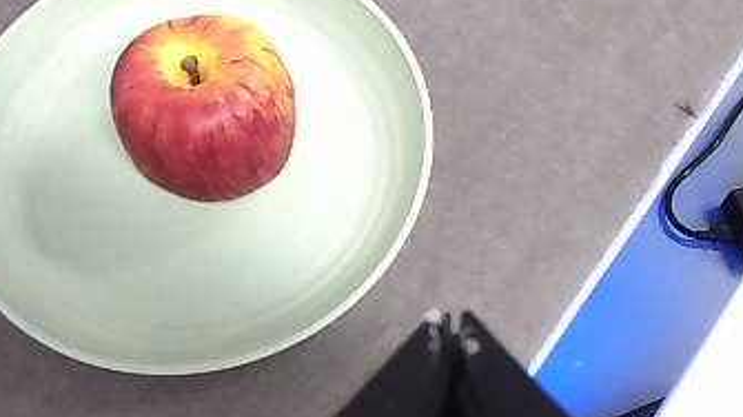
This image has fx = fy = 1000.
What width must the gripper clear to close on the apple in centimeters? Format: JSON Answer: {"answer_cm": 7.3}
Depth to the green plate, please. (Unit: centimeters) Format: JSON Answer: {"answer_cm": 42.6}
